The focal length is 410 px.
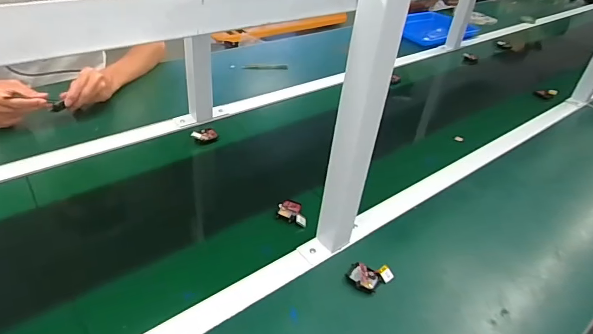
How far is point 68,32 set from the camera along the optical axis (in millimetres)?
276

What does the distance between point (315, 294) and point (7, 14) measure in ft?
1.500

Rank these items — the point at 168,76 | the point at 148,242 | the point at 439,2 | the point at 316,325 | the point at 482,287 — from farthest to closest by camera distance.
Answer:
the point at 439,2, the point at 148,242, the point at 168,76, the point at 482,287, the point at 316,325

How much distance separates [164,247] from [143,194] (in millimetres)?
186

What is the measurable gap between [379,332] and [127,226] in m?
0.972

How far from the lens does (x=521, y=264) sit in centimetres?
62.9

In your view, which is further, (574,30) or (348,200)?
(574,30)

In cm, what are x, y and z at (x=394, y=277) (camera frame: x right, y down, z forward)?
(14.3, 15.9, 59.3)

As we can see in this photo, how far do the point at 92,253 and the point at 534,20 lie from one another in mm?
1727

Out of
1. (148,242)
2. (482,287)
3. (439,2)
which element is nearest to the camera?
(482,287)

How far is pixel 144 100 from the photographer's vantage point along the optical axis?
971 mm

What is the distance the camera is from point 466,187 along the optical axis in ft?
2.419

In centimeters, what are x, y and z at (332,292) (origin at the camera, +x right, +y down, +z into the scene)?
(4.9, 17.4, 56.8)

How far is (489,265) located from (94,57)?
3.576 ft

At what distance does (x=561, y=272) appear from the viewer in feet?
2.062

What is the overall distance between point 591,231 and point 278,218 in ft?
1.735

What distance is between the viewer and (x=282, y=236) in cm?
63.8

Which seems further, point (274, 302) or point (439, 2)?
point (439, 2)

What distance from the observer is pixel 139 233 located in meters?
1.274

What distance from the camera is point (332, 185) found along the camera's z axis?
570mm

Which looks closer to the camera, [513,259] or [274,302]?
[274,302]

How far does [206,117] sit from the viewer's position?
868mm

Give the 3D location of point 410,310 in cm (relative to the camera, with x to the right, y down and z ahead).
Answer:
(15.2, 19.2, 55.0)
